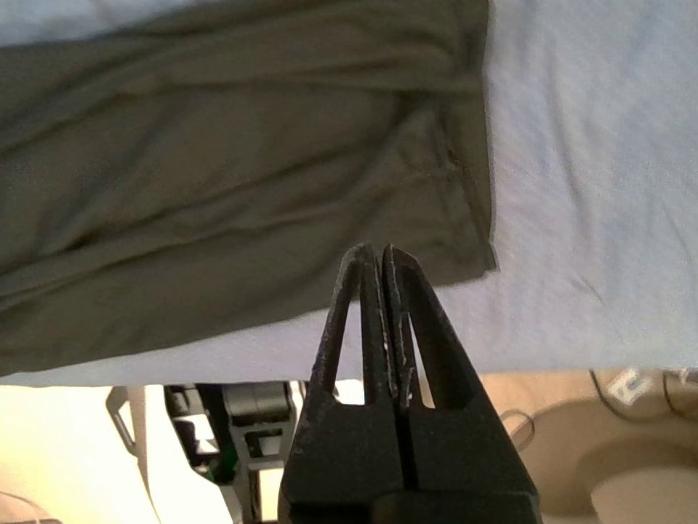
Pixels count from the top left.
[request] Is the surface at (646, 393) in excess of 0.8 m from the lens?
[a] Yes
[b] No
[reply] a
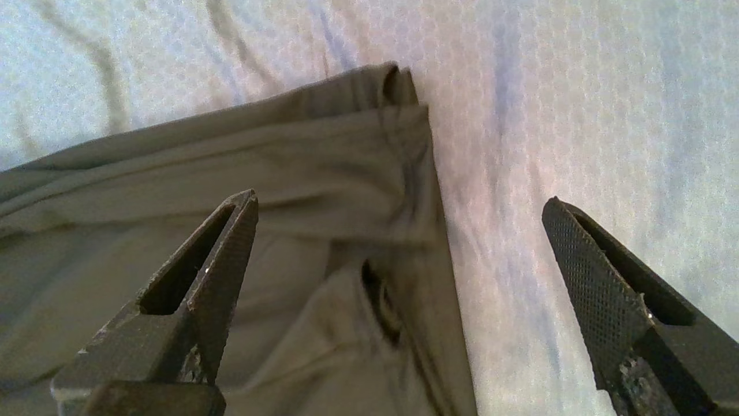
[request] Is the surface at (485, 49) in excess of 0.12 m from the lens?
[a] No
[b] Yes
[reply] b
